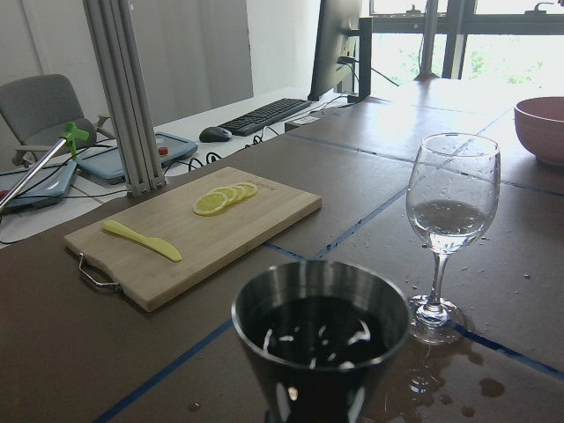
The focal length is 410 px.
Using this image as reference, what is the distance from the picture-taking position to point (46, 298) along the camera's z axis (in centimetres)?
51.3

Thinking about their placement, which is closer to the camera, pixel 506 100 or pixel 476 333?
pixel 476 333

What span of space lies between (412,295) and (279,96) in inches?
59.99

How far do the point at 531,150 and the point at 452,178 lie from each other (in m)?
0.54

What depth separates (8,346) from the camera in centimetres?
44.3

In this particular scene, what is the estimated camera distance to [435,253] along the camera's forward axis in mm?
387

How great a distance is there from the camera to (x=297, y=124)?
1230 millimetres

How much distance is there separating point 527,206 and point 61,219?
36.49 inches

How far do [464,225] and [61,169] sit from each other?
3.506 feet

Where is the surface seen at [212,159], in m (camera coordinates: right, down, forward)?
(-0.165, -0.128, 0.972)

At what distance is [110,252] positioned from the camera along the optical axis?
564mm

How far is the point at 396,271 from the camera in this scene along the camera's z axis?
0.52 meters

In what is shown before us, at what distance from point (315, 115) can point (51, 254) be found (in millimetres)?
904

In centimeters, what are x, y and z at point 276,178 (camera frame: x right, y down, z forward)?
(-1.2, -6.8, 79.3)

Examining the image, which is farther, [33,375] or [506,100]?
[506,100]

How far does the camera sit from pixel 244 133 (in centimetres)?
137.5

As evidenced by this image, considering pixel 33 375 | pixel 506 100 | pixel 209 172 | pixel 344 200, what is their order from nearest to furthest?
pixel 33 375 → pixel 344 200 → pixel 209 172 → pixel 506 100

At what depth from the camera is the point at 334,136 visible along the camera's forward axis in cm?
98.6

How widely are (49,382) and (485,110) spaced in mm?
1130

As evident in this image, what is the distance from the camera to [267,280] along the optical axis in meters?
0.24

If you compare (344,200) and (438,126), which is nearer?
(344,200)

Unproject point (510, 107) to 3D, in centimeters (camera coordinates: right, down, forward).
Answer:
(61.8, -28.9, 110.8)

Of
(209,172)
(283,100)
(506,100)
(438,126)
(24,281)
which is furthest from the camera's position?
(283,100)
